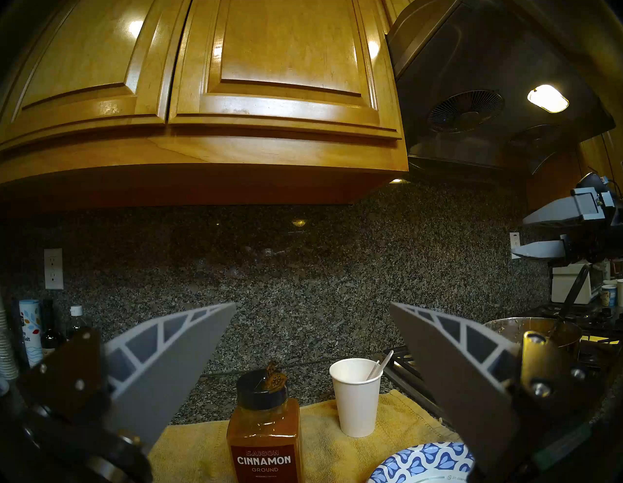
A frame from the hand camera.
[INFO] depth order the spot at (116, 288) vs the spot at (336, 99) - farther: spot at (116, 288)
[INFO] depth order the spot at (483, 235) vs the spot at (378, 138) - farther: spot at (483, 235)
[INFO] depth order the spot at (167, 187) vs the spot at (125, 178) - farther: spot at (167, 187)
[INFO] camera-to-spot at (466, 49) distance (cm): 35.9
[INFO] the spot at (336, 99) → the spot at (167, 187) length (cm): 37.6
[INFO] Euclidean distance the spot at (125, 178) to the spot at (378, 138) (cm): 48.0
